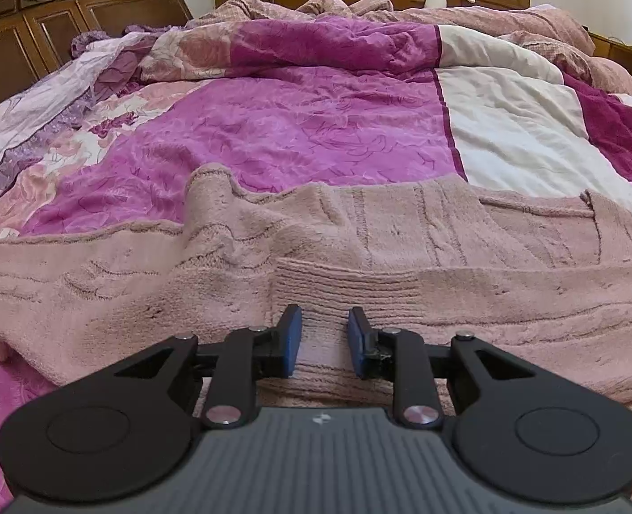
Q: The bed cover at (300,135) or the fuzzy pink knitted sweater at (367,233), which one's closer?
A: the fuzzy pink knitted sweater
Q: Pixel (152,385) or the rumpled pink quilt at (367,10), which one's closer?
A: pixel (152,385)
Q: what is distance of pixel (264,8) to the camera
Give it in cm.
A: 70.3 centimeters
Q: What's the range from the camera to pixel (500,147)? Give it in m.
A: 0.326 meters
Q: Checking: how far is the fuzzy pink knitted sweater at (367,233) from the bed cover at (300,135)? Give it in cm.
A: 17.9 centimeters
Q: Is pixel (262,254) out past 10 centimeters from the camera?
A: yes
